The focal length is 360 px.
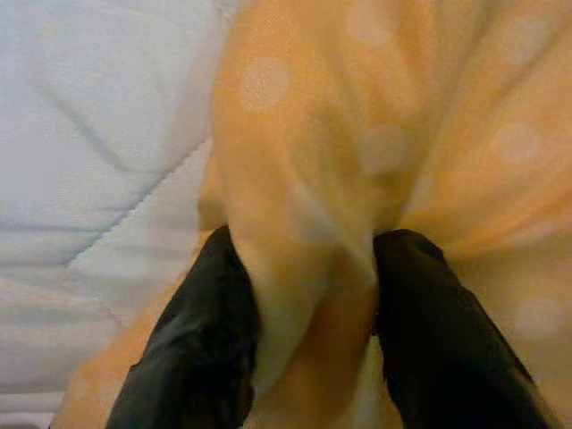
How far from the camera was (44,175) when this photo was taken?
9.7 centimetres

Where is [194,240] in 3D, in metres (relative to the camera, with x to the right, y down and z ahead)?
(-0.025, 0.008, 0.100)

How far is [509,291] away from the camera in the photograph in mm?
89

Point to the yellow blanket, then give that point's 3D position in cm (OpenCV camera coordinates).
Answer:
(357,161), at (1.5, -1.0, 7.4)

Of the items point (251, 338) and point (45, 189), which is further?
point (45, 189)

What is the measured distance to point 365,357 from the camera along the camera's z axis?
0.252 feet

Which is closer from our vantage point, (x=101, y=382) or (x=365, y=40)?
(x=365, y=40)

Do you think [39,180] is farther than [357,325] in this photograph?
Yes

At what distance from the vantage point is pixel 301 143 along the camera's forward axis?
6.7 cm

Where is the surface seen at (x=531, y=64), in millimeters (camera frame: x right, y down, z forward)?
(56, -34, 82)

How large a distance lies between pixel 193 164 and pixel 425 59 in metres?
0.06

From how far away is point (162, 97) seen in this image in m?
0.10

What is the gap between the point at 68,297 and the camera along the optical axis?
104 millimetres

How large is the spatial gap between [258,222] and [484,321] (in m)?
0.04

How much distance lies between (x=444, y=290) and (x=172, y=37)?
0.09 m

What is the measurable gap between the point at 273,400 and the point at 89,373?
0.172 feet

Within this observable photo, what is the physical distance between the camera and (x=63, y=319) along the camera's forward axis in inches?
4.10

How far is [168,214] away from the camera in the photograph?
0.10 metres
